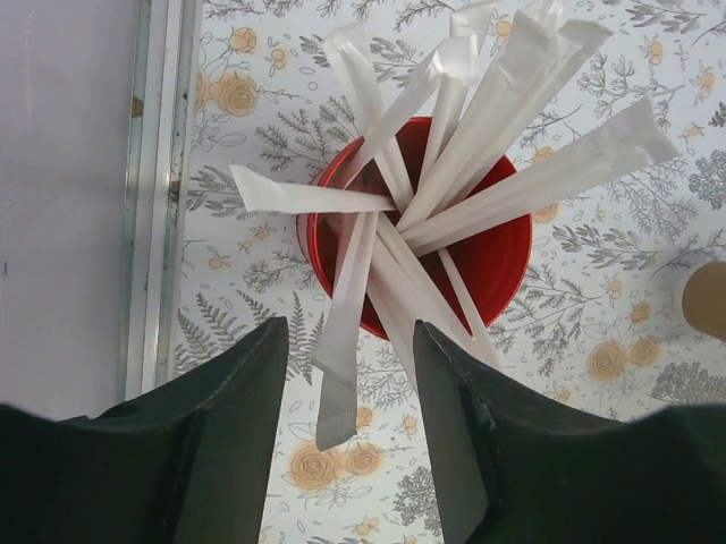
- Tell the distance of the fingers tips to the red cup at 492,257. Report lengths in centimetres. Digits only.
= 12.1
